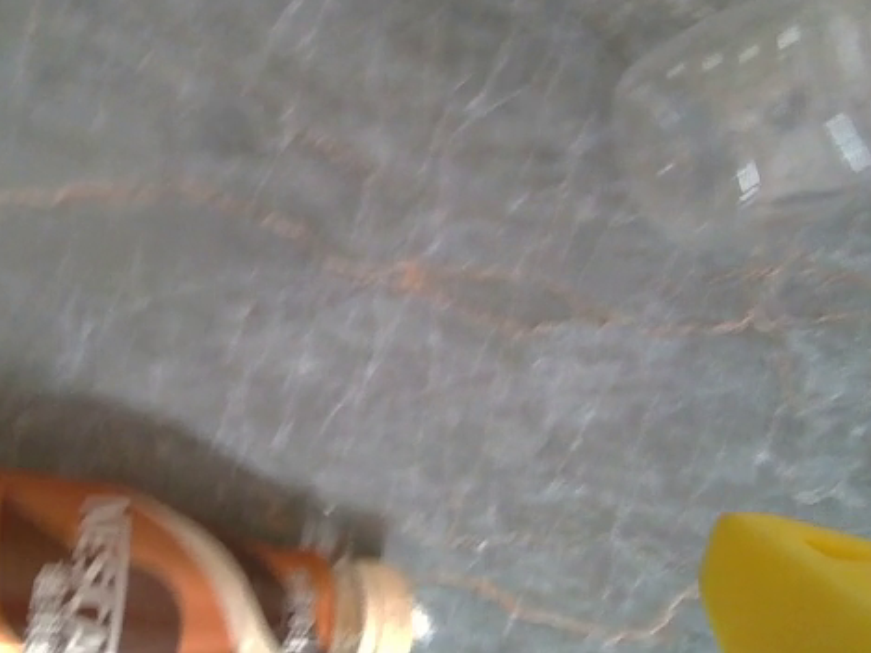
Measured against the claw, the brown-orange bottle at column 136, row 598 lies left.
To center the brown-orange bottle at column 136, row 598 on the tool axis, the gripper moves 5.0 centimetres to the left and 7.8 centimetres down.
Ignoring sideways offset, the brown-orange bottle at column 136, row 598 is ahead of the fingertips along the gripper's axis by 5.7 centimetres.
